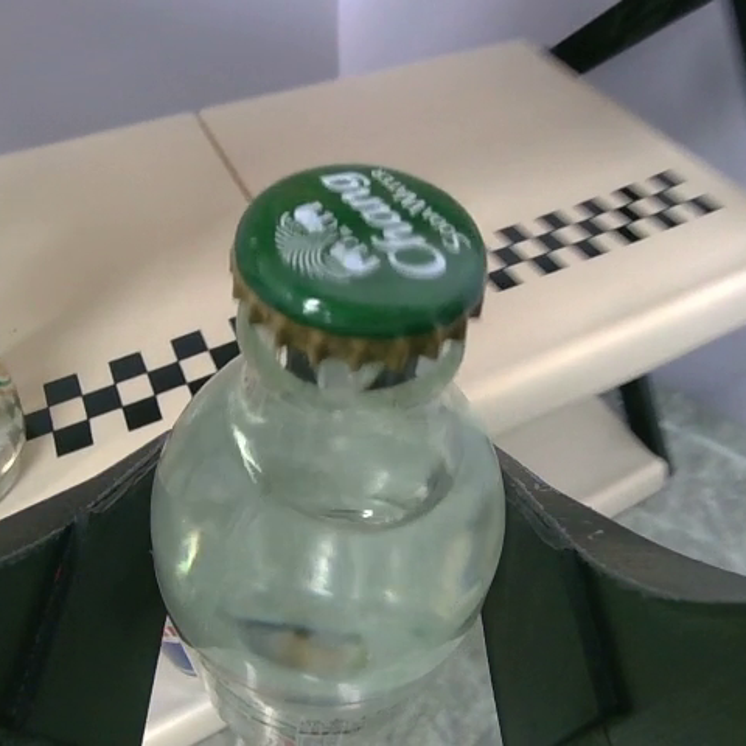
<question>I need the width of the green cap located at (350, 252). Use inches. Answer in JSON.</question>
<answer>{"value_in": 1.3}</answer>
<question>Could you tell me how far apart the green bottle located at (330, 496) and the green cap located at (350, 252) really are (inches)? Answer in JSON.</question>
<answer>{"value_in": 1.5}</answer>
